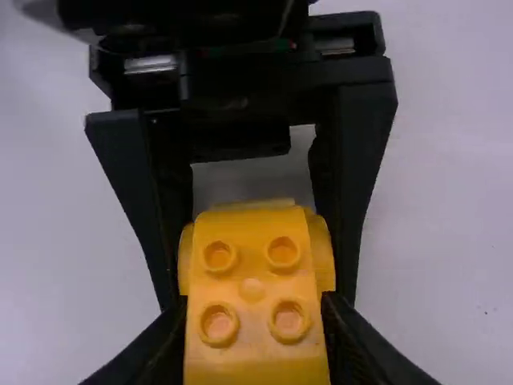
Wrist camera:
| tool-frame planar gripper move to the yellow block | left: 0.002 metres, up: 0.018 metres |
